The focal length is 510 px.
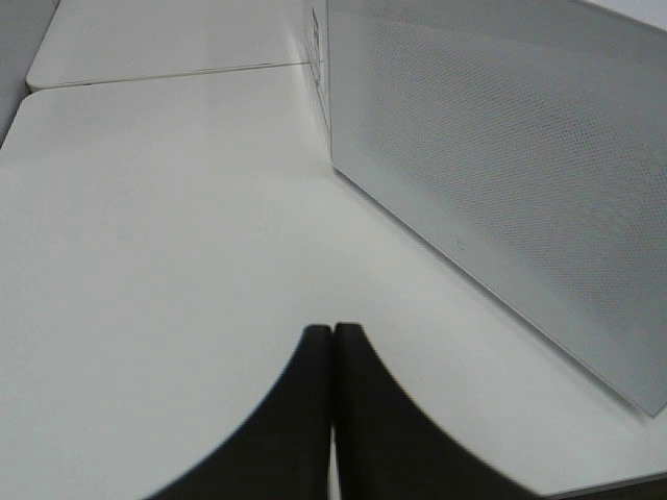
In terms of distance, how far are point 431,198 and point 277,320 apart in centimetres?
15.8

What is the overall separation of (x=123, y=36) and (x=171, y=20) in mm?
74

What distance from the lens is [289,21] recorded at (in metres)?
0.747

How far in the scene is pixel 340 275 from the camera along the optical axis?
1.442 ft

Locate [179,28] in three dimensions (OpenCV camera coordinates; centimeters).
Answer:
(-21.7, -28.5, 74.2)

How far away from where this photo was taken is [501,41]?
0.295 metres

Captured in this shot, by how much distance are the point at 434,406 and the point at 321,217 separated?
0.201m

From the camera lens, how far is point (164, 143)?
0.568 meters

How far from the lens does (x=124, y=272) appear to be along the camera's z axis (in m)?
0.449

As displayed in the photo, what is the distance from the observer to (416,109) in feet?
1.245

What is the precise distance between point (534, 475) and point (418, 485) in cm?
32.0

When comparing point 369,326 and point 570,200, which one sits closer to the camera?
point 570,200

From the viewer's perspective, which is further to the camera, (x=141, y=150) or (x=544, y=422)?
(x=141, y=150)

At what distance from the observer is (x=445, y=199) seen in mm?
401

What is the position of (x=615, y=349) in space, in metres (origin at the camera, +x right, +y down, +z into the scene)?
(0.182, 0.078, 0.333)

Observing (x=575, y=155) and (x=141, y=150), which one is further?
(x=141, y=150)

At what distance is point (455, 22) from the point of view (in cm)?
31.5

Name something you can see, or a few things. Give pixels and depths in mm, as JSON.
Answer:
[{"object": "counter", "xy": [157, 208], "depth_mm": 500}]
